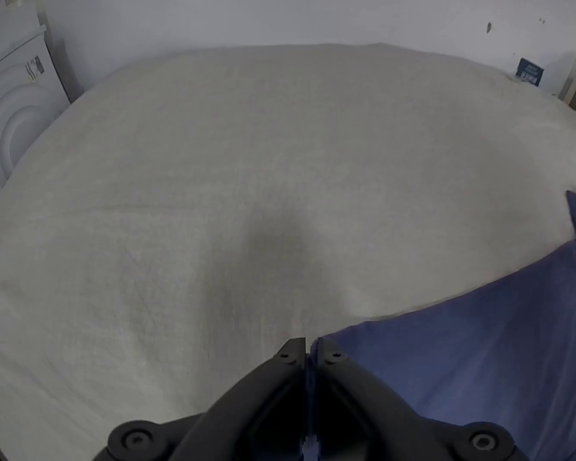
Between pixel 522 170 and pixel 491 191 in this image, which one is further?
pixel 522 170

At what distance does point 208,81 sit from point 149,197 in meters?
0.312

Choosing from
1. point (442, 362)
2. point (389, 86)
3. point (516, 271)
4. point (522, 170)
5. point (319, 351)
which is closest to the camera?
point (319, 351)

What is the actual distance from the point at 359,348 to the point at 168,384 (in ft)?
0.464

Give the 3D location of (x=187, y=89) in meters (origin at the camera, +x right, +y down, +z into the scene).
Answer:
(-0.199, -0.270, 0.402)

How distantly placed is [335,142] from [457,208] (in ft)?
0.516

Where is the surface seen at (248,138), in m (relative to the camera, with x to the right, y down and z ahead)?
(-0.049, -0.112, 0.287)

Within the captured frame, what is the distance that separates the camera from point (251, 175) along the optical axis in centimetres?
25.0

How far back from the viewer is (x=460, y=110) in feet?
1.115

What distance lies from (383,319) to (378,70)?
509mm

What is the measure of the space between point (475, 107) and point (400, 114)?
216 millimetres

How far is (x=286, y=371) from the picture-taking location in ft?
0.262

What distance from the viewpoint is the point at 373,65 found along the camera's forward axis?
458 millimetres

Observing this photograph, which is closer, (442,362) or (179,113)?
(442,362)

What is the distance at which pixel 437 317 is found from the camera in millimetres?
158

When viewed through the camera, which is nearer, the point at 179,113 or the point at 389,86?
the point at 179,113

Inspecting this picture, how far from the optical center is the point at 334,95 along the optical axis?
1.155 ft

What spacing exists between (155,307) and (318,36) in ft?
2.785

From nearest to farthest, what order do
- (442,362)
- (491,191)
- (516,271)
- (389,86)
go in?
(442,362) → (516,271) → (491,191) → (389,86)

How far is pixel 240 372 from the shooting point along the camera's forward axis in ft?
0.494

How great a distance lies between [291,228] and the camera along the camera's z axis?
0.212 meters

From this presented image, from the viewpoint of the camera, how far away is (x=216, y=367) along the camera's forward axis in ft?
0.501

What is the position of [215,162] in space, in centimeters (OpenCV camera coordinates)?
(-8.3, -7.6, 26.5)
